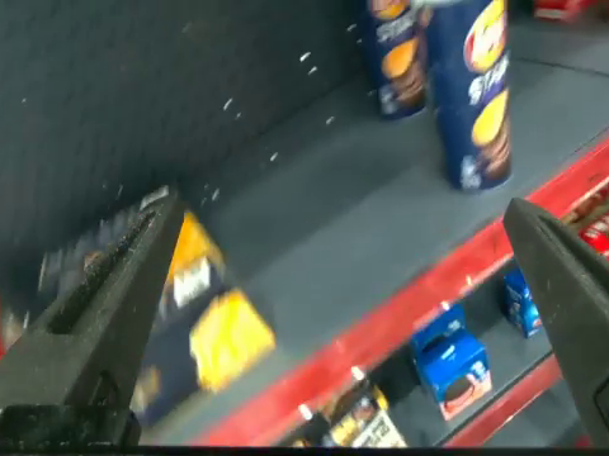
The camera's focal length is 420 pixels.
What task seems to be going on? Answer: The gripper seems to be picking or placing packaged goods on a store-style shelf.
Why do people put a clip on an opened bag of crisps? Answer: A clip helps keep air and moisture out so the crisps stay crunchy.
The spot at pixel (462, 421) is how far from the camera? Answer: The camera is separated from the spot at pixel (462, 421) by 651 mm.
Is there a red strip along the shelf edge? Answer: Yes, a red strip runs along the front edge of the shelf.
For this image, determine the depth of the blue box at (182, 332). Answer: The distance from the camera to the blue box at (182, 332) is 321 mm.
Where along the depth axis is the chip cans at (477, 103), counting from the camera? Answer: The camera is separated from the chip cans at (477, 103) by 345 mm.
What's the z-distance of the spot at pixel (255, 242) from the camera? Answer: From the lens, the spot at pixel (255, 242) is about 491 mm away.
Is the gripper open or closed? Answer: The gripper is open, with its two fingers spread wide apart.
